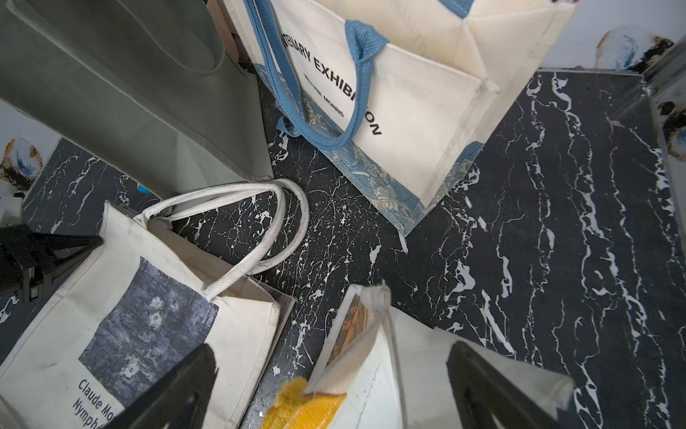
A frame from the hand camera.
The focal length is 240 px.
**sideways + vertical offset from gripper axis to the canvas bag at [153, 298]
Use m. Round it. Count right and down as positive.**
(-0.28, 0.18)

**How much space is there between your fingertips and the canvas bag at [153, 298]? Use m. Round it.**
0.40

